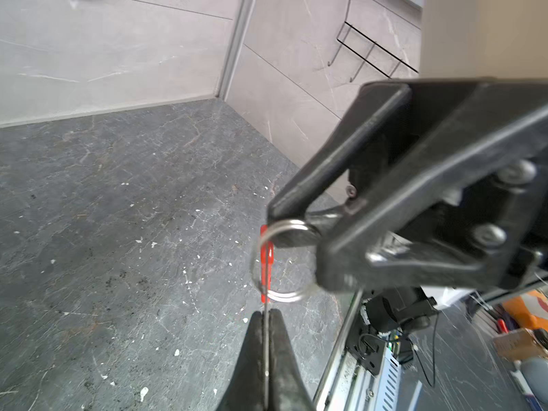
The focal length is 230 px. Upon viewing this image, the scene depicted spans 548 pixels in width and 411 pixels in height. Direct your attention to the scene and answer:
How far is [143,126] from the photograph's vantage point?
57.1 cm

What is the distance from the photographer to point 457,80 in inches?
3.25

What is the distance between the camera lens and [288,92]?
74.3 centimetres

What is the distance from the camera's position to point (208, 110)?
2.437 feet

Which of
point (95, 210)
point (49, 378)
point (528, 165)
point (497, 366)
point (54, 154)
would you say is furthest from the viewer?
point (497, 366)

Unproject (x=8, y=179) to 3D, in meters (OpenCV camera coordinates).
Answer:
(-0.439, -0.039, 0.364)

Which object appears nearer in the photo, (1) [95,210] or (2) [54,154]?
(1) [95,210]

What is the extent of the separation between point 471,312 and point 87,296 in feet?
2.938

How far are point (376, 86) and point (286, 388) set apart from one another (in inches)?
4.25

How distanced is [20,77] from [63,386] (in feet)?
1.636

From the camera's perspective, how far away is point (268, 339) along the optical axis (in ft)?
0.268

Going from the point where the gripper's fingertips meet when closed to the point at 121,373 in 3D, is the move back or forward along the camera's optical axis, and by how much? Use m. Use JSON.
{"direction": "forward", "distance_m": 0.198}

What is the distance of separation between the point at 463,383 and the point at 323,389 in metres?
0.353

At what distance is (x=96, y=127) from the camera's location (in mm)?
503

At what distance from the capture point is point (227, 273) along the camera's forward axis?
0.437 meters

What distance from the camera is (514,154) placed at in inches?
2.49

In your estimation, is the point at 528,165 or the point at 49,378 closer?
the point at 528,165

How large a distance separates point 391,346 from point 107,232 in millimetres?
581

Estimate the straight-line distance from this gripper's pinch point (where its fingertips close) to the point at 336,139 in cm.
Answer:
7.6

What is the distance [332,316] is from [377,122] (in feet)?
1.524

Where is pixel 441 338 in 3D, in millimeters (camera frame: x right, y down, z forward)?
(396, 294, 571)

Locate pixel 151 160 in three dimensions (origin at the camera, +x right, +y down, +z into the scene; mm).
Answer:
(-283, -98, 516)

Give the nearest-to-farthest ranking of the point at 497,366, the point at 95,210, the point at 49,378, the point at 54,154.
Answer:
the point at 49,378 < the point at 95,210 < the point at 54,154 < the point at 497,366

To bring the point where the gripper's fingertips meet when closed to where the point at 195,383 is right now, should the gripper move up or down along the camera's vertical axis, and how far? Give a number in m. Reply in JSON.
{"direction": "down", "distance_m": 0.180}

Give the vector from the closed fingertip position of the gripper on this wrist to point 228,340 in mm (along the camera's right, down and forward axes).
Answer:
(-69, 151, 274)

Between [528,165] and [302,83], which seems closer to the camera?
[528,165]

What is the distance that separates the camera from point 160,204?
1.509 feet
